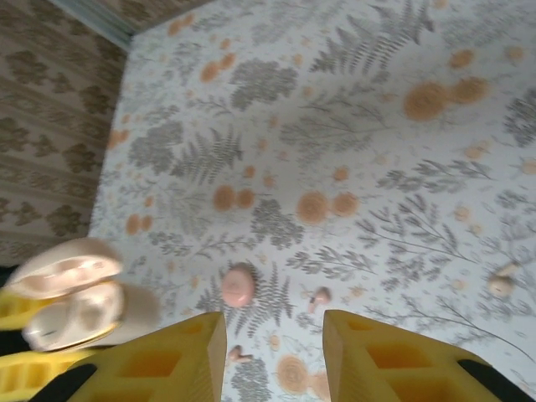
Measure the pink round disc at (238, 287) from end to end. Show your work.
True size ~ 4.9 cm
Endpoints: (238, 267), (238, 306)
Size in pixels = 306 - 267 = 39 px
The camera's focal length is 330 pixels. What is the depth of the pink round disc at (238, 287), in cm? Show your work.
Depth = focal length * true size / size in pixels = 330 * 4.9 / 39 = 41.5 cm
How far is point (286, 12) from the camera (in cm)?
50.1
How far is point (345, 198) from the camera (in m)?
0.383
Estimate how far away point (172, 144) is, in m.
0.583
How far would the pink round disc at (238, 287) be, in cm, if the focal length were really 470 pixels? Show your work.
Depth = focal length * true size / size in pixels = 470 * 4.9 / 39 = 59.1 cm
